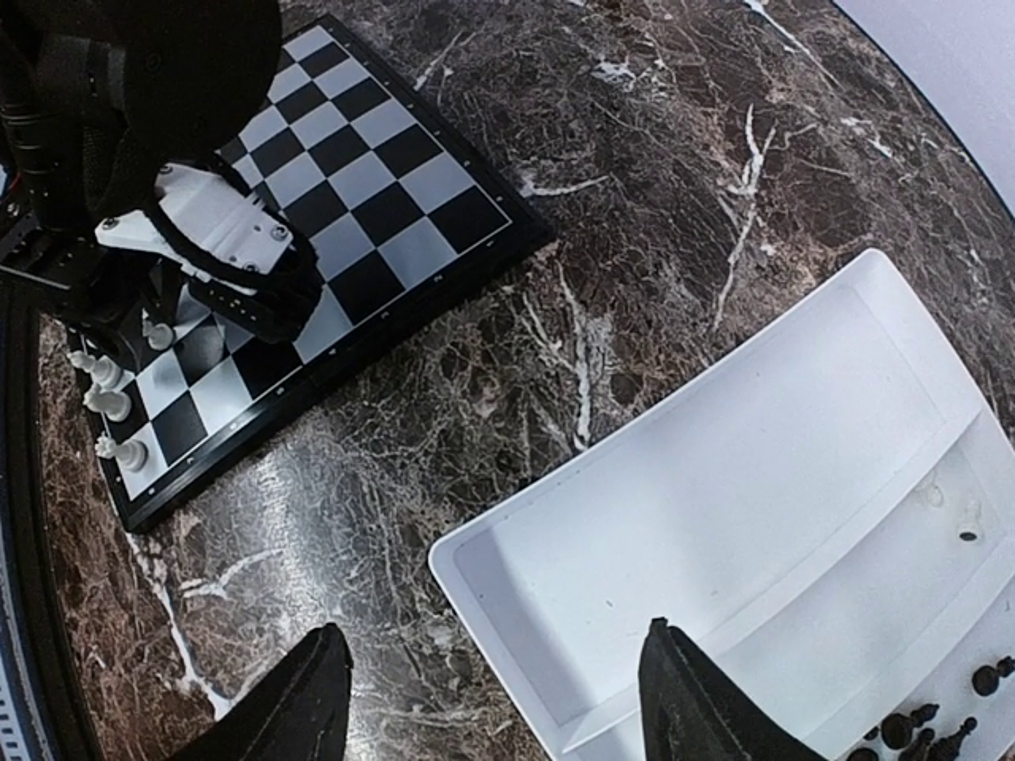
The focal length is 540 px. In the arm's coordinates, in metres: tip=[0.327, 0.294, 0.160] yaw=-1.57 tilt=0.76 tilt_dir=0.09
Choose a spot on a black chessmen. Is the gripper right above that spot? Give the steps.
Black chessmen: at (896, 728)
Going straight down, the gripper lands at: (521, 595)
Error right in the image: about 0.190 m
Error up in the image: about -0.089 m
Image right, in the arm's axes = (cos(yaw), sin(yaw)) = (cos(-1.57), sin(-1.57)) = (0.001, -1.000)
Image up, in the arm's axes = (-sin(yaw), cos(yaw)) = (1.000, 0.001)
Move = error right * image right + error up * image up = 0.190 * (0.001, -1.000) + (-0.089) * (1.000, 0.001) = (-0.089, -0.190) m
New position = tip + move = (0.327, 0.294) + (-0.089, -0.190) = (0.238, 0.104) m
Distance to move = sqrt((-0.089)^2 + (-0.190)^2) = 0.210 m
Lined up (within 0.02 m)? 0.210 >= 0.02, so no
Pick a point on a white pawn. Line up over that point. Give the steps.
White pawn: at (103, 403)
Going straight down, the gripper lands at: (521, 595)
Error right in the image: about -0.224 m
Error up in the image: about 0.084 m
Image right, in the arm's axes = (cos(yaw), sin(yaw)) = (cos(-1.57), sin(-1.57)) = (0.001, -1.000)
Image up, in the arm's axes = (-sin(yaw), cos(yaw)) = (1.000, 0.001)
Move = error right * image right + error up * image up = -0.224 * (0.001, -1.000) + 0.084 * (1.000, 0.001) = (0.084, 0.224) m
New position = tip + move = (0.327, 0.294) + (0.084, 0.224) = (0.411, 0.518) m
Distance to move = sqrt(0.084^2 + 0.224^2) = 0.239 m
Lined up before the move (within 0.02 m)? 0.239 >= 0.02, so no
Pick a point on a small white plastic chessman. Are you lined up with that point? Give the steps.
Small white plastic chessman: at (132, 455)
Going straight down, the gripper lands at: (521, 595)
Error right in the image: about -0.207 m
Error up in the image: about 0.058 m
Image right, in the arm's axes = (cos(yaw), sin(yaw)) = (cos(-1.57), sin(-1.57)) = (0.001, -1.000)
Image up, in the arm's axes = (-sin(yaw), cos(yaw)) = (1.000, 0.001)
Move = error right * image right + error up * image up = -0.207 * (0.001, -1.000) + 0.058 * (1.000, 0.001) = (0.058, 0.207) m
New position = tip + move = (0.327, 0.294) + (0.058, 0.207) = (0.385, 0.501) m
Distance to move = sqrt(0.058^2 + 0.207^2) = 0.215 m
Lined up (within 0.02 m)? 0.215 >= 0.02, so no
